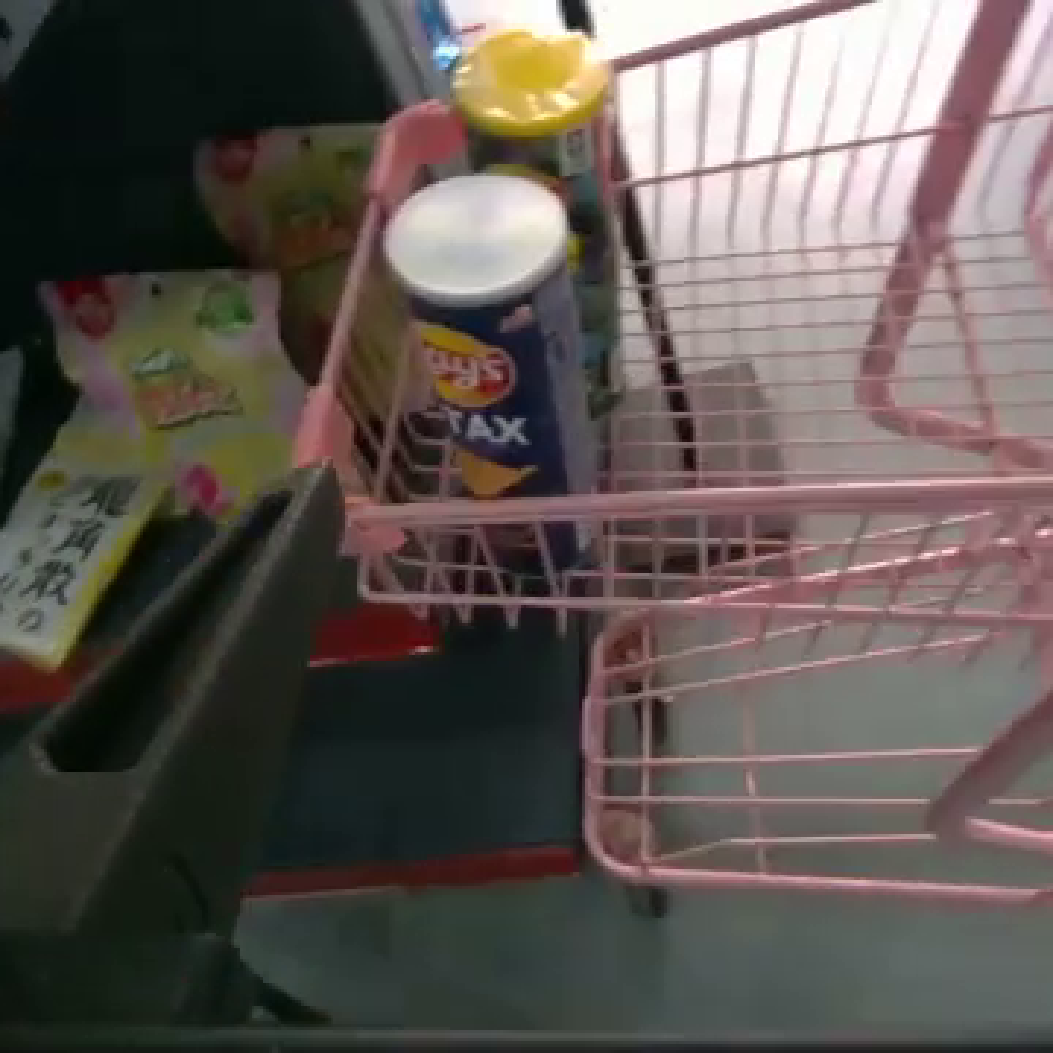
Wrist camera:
the white lid at (478, 229), width
(in cm) Just the number.
6.8
Depth of the white lid at (478, 229) from the viewer (cm)? Just the number.
36.2
